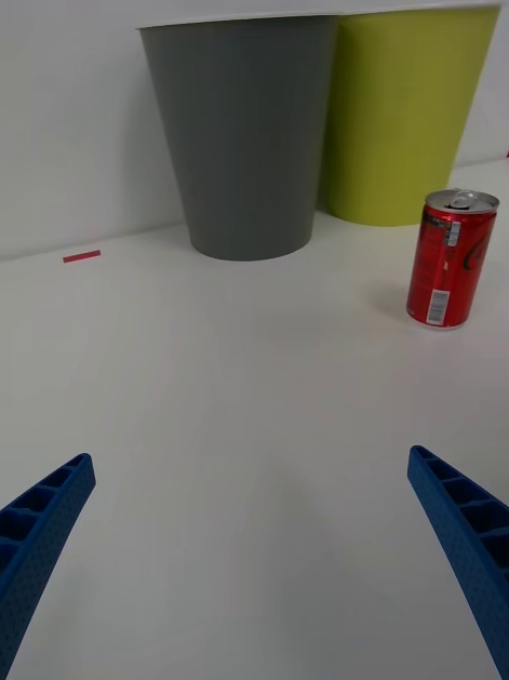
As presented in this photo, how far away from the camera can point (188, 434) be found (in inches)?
10.72

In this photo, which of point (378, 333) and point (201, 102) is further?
point (201, 102)

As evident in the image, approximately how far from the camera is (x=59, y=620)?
0.180 meters

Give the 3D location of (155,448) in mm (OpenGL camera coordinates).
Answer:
(-62, -67, -263)

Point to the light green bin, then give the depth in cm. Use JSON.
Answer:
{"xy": [407, 107], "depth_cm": 46.3}

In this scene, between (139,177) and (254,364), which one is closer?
(254,364)

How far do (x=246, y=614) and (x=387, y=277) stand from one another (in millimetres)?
352

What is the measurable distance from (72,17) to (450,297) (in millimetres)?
482

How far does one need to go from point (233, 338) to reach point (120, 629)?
0.748 ft

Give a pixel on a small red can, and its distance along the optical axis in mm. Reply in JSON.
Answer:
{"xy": [452, 257], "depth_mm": 319}

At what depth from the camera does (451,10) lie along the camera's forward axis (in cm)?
40.5

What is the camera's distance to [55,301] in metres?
0.443

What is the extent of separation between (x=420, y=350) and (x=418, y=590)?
7.57 inches

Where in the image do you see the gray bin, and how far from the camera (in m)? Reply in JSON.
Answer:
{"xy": [243, 135], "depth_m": 0.409}

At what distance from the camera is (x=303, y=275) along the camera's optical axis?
1.496ft

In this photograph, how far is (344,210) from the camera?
579mm

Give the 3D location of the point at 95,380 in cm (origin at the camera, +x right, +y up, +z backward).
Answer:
(-12.3, -3.1, -32.8)

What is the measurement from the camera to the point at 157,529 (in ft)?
0.704

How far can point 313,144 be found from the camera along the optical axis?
0.450 metres

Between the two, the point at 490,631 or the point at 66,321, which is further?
the point at 66,321
